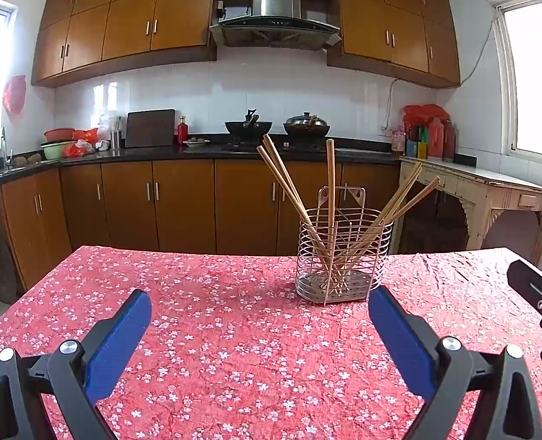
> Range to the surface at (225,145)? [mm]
1680 millimeters
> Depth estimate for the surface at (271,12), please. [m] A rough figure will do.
1.37 meters
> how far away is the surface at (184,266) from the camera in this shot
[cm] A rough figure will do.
47 centimeters
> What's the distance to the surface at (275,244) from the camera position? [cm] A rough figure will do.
163 centimeters
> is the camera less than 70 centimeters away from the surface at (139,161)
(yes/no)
No
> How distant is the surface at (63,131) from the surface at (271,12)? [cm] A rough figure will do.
180 centimeters
